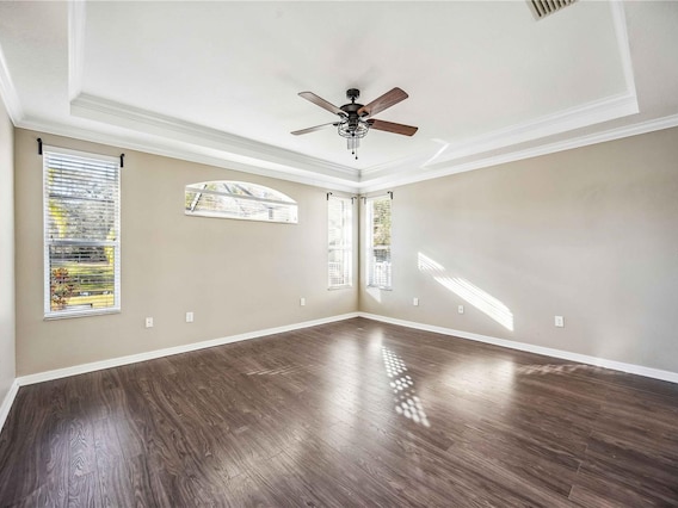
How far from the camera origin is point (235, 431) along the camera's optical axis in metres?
2.24

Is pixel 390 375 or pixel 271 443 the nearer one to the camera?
pixel 271 443

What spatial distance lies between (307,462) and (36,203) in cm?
352

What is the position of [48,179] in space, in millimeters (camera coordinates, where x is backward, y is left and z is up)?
(-3176, 2961, 759)

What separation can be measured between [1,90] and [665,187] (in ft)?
19.3

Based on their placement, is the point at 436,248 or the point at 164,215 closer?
the point at 164,215

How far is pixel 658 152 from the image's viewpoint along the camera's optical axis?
10.4 feet

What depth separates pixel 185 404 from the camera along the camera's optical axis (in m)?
2.62

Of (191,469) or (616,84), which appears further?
(616,84)

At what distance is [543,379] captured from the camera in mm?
3131

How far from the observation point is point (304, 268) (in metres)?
5.41

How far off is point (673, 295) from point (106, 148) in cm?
612

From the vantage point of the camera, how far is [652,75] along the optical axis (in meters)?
2.32

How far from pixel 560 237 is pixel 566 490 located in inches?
116

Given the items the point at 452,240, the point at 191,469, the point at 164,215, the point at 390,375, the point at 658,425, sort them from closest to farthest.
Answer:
the point at 191,469
the point at 658,425
the point at 390,375
the point at 164,215
the point at 452,240

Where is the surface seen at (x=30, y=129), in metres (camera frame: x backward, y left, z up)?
(-3.07, 3.04, 1.23)

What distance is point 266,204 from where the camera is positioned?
4.91 meters

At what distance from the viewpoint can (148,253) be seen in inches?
148

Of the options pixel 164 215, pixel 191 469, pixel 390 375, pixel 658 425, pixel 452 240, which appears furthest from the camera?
pixel 452 240

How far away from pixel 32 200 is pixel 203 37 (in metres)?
2.47

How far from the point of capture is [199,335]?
4.17 meters

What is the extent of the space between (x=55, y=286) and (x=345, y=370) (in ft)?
10.3

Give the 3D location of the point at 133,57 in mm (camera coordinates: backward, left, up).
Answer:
(-2356, 1556, 1483)
